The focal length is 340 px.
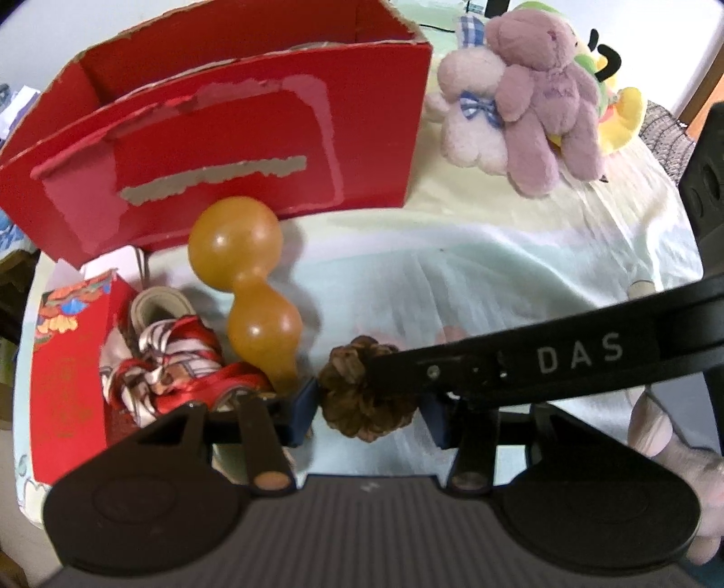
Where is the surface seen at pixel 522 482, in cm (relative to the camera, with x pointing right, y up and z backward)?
(3.0, -3.7, -5.6)

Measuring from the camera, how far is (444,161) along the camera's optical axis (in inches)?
10.45

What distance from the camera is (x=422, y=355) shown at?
11.1 cm

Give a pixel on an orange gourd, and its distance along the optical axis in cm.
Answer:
[254, 281], 17.5 cm

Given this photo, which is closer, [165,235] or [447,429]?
[447,429]

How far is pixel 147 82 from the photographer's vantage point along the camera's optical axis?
23.0 cm

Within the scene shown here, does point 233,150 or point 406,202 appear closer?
point 233,150

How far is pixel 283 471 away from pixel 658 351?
8.4 centimetres

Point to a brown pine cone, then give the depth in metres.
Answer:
[367,398], 0.143 metres

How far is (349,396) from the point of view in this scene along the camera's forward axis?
0.143 meters

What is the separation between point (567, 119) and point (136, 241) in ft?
1.087

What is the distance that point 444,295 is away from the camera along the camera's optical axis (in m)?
0.214

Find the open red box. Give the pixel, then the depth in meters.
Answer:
(226,149), 0.156 meters

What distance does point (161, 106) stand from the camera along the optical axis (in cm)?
11.7

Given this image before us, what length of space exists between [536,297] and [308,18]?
31.2 centimetres

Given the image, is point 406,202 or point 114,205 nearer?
point 114,205

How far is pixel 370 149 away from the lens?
0.181 meters

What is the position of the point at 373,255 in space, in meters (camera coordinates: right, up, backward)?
(0.001, 0.030, -0.223)

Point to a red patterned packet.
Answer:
[68,376]

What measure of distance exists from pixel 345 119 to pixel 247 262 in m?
0.093

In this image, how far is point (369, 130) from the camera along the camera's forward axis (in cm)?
16.8
